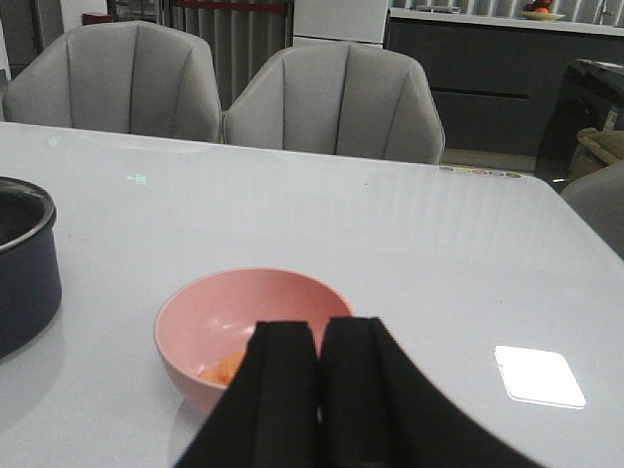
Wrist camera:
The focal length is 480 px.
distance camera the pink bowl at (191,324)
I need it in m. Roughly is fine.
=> Approximately 0.37 meters.
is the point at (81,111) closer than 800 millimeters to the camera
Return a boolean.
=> False
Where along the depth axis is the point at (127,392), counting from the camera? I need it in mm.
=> Somewhere near 351 millimeters.
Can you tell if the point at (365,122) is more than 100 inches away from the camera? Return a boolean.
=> False
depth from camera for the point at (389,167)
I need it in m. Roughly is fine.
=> 0.82 meters from the camera.
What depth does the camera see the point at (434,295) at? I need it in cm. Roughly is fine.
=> It's roughly 49 centimeters from the lens.
